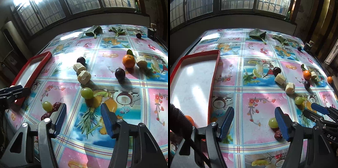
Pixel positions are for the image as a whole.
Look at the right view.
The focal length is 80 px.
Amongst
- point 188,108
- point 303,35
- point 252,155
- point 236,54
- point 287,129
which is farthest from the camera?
point 303,35

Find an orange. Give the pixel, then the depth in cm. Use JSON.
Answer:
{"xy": [190, 119], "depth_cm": 12.1}

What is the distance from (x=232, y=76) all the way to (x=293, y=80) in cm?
20.6

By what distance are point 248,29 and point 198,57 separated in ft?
1.32

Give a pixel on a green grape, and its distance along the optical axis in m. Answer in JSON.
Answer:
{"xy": [272, 122], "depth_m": 0.150}

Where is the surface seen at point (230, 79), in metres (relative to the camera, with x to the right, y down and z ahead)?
(-0.071, -0.014, 0.229)

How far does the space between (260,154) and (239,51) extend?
36.3 centimetres

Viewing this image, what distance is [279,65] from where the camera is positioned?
29.6 cm

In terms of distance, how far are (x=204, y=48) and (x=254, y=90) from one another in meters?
0.34

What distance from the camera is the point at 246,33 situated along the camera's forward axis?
449mm

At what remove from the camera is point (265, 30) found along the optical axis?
49.4 cm

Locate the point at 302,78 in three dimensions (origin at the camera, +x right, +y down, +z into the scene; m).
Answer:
(0.193, -0.022, 0.272)

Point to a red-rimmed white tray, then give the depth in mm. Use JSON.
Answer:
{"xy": [212, 80], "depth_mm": 181}

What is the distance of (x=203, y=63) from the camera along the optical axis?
25.5 centimetres

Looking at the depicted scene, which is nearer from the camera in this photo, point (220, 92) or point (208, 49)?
point (220, 92)

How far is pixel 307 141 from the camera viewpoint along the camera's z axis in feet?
0.44

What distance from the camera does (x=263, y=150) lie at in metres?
0.13

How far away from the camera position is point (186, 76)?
0.21m

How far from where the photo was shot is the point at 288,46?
1.405 ft

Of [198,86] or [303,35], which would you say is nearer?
[198,86]
